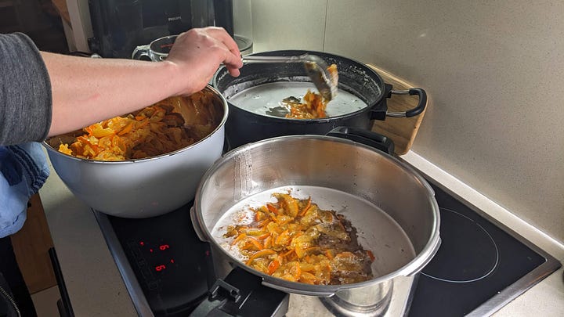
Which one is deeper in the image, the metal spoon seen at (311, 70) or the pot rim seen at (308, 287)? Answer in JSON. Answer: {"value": "metal spoon"}
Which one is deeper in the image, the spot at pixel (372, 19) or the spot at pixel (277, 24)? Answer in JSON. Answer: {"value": "spot at pixel (277, 24)"}
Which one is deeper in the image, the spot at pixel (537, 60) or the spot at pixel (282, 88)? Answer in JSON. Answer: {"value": "spot at pixel (282, 88)"}
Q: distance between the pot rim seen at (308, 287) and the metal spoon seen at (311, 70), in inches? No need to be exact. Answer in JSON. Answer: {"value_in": 20}
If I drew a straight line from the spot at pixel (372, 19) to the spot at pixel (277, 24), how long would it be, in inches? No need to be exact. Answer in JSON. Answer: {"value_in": 11}
